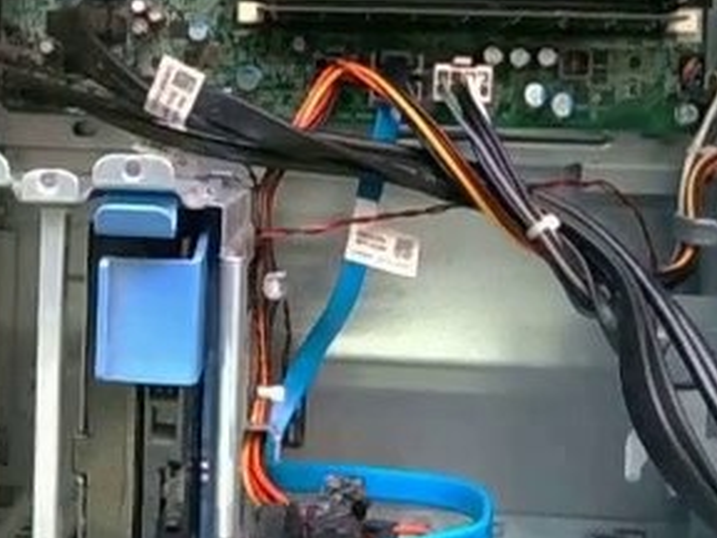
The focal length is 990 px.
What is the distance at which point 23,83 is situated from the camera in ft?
0.95

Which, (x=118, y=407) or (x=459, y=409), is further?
(x=459, y=409)

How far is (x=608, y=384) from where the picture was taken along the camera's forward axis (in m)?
0.38

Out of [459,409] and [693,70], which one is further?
[459,409]

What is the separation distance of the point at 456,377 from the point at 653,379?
0.12 m

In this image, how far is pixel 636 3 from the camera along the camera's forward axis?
333 mm

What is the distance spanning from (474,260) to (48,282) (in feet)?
0.64

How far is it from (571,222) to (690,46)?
0.306ft

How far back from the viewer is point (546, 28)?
336 mm

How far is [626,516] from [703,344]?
12.5cm

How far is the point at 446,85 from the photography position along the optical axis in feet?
1.03

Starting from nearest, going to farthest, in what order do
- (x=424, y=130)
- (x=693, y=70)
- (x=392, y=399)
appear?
1. (x=424, y=130)
2. (x=693, y=70)
3. (x=392, y=399)

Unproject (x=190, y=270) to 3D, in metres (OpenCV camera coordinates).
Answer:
(-0.036, 0.000, 0.207)

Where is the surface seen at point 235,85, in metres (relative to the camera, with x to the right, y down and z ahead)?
(-0.043, -0.064, 0.338)

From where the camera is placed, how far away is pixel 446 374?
37.3 centimetres

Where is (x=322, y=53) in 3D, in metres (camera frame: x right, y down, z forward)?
(-0.012, -0.070, 0.315)

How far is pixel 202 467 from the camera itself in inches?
8.73

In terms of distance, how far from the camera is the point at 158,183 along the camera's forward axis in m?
0.20

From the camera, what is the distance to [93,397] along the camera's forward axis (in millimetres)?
212

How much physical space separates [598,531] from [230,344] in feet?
0.70

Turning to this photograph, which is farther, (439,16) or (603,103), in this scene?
(603,103)

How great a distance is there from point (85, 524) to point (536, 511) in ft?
0.68

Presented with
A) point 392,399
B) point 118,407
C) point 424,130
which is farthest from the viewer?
point 392,399
